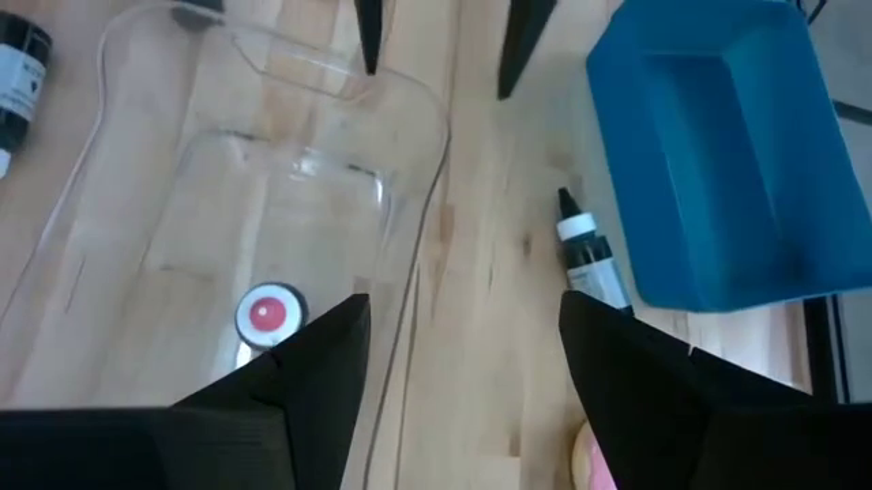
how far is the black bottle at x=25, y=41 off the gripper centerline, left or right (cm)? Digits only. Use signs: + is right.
-25.5
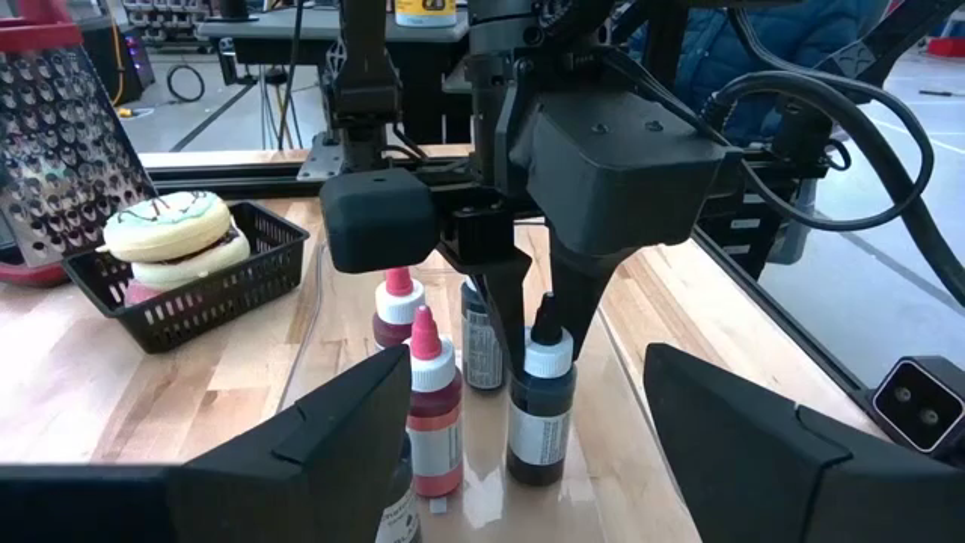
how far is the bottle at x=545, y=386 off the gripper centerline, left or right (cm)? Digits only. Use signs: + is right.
1.8
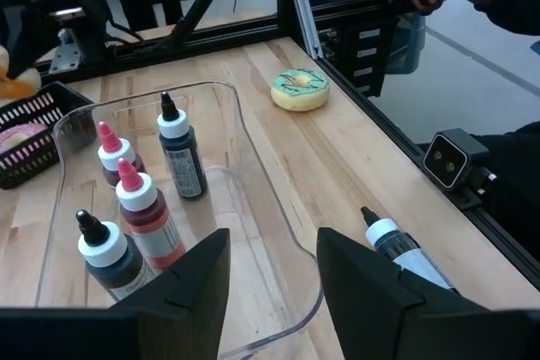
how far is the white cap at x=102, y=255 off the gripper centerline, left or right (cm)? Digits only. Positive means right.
-10.3
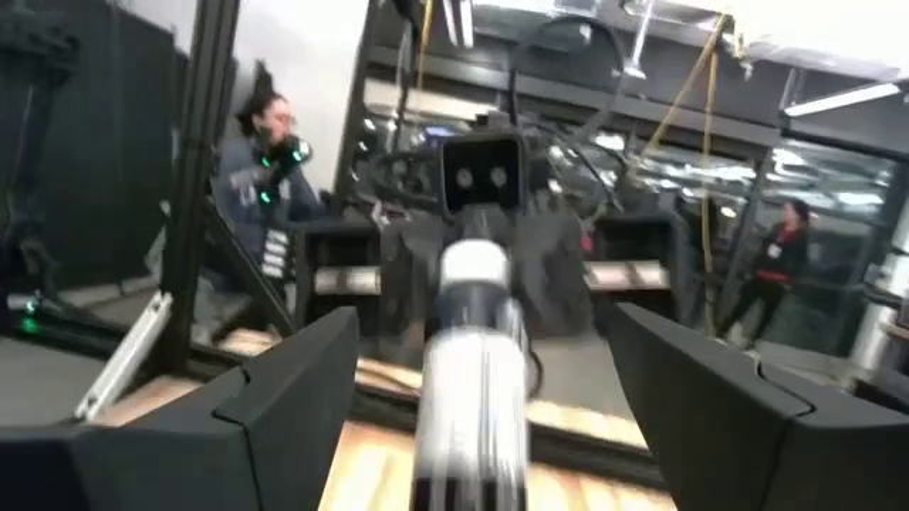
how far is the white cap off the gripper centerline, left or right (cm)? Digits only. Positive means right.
-0.3
